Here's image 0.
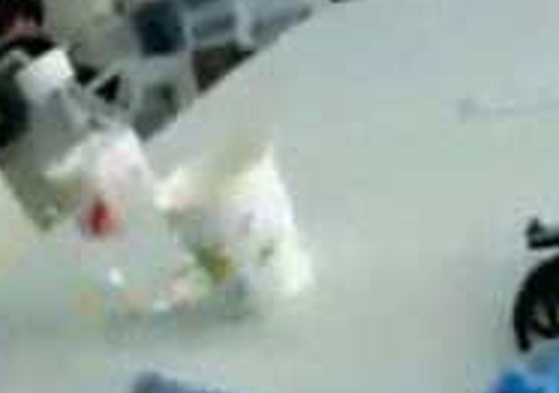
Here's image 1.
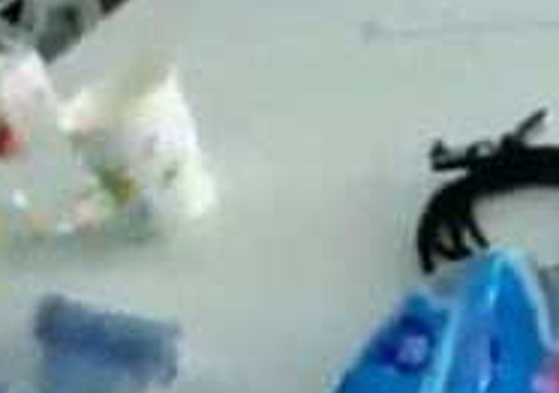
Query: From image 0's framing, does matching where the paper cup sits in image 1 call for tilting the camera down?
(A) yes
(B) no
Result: A
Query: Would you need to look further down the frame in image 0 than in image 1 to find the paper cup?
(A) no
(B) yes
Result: B
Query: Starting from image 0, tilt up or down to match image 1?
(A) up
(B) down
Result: B
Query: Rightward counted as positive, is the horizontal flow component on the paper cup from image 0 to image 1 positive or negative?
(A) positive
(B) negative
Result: B
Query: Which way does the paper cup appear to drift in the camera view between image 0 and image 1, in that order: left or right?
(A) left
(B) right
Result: A
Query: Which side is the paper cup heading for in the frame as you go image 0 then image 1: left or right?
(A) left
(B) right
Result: A
